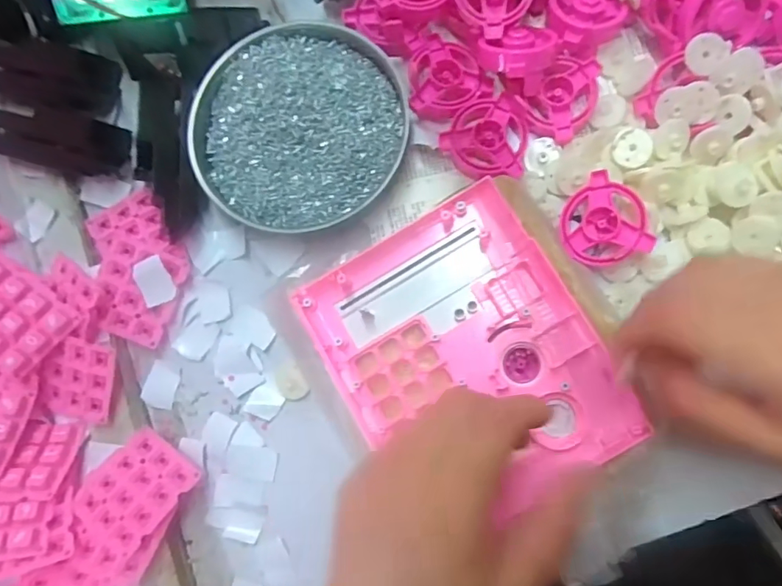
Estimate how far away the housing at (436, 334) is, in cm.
28.6
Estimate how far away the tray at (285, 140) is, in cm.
33.1
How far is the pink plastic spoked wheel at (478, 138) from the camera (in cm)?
32.2
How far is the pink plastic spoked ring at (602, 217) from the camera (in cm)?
30.3
